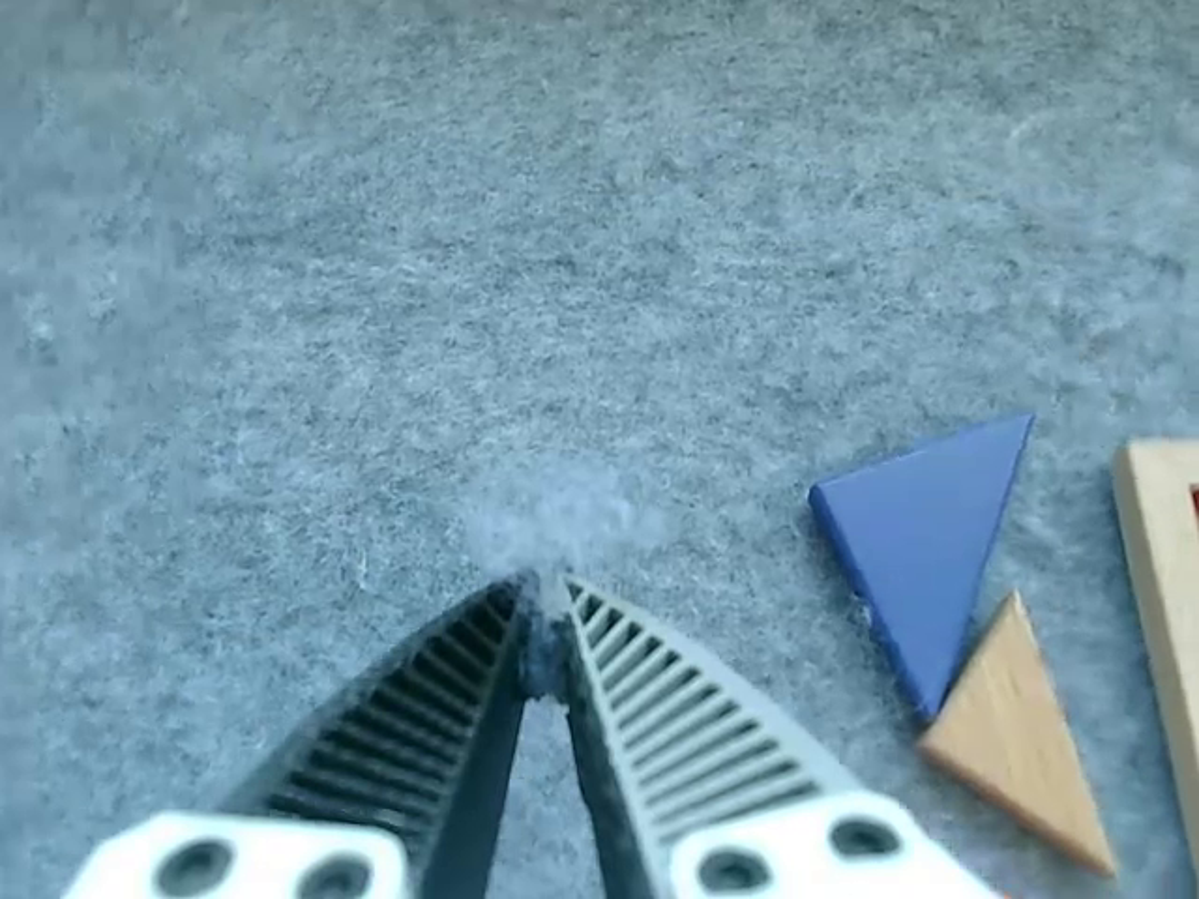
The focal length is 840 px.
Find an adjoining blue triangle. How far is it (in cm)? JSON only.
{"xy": [909, 523], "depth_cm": 15.8}
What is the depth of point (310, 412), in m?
0.19
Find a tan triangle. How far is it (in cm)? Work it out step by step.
Location: (1001, 731)
Opposite edges: (954, 773), (1069, 731)
Span in the image = sqrt((1069 - 954)^2 + (773 - 731)^2) = 122 px
Actual span: about 2.1 cm
Distance from the camera = focal length * actual span / span in the image = 840 * 2.1 / 122 = 14.5 cm
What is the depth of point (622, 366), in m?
0.19
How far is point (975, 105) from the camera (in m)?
0.21
